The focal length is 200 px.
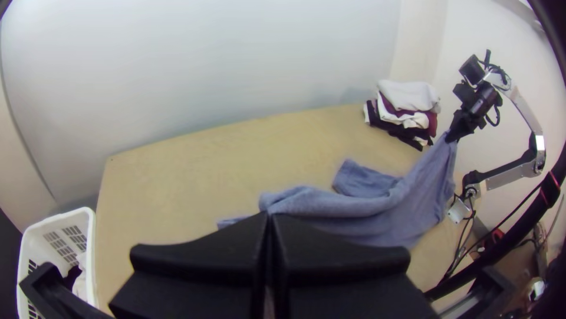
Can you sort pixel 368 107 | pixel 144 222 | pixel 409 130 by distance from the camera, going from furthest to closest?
pixel 368 107 → pixel 409 130 → pixel 144 222

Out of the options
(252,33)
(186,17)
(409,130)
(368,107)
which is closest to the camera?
(186,17)

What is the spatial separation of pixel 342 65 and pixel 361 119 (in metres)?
0.275

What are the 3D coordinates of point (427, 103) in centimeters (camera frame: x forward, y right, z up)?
(59.6, 62.7, 23.6)

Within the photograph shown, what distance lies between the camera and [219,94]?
66.6 cm

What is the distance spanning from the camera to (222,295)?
0.122 feet

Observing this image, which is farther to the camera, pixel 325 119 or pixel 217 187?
pixel 325 119

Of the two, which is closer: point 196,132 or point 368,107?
point 196,132

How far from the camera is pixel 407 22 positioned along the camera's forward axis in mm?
784

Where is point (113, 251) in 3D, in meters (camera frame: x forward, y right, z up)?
(0.318, -0.339, -0.192)

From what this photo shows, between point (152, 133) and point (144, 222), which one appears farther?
point (152, 133)

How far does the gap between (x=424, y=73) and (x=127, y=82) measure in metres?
1.719

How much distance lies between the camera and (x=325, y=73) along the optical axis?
81.4cm

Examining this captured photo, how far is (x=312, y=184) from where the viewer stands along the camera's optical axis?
50.4cm

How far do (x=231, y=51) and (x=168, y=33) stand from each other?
0.218 meters

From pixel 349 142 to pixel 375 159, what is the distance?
4.28 inches

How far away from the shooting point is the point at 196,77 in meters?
0.591

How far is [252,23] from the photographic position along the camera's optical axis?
0.555 metres

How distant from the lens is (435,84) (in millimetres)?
1086

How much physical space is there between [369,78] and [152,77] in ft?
3.435

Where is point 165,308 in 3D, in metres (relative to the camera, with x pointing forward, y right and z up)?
(0.030, -0.021, -0.030)

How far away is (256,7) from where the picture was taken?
52.1 centimetres

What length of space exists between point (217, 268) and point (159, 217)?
17.59 inches
